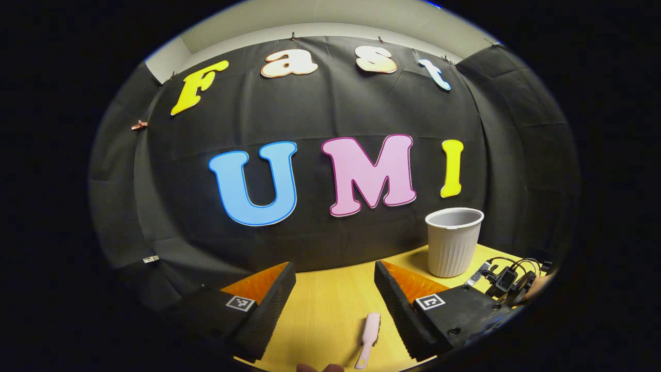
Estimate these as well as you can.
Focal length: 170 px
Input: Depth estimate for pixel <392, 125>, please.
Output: 54 cm.
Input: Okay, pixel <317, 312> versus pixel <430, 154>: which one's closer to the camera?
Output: Pixel <317, 312>.
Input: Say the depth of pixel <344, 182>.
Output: 55 cm.
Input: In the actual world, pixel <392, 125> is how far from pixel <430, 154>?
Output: 21 cm.
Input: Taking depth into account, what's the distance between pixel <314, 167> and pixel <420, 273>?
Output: 59 cm.
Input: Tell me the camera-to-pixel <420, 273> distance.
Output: 48 cm.
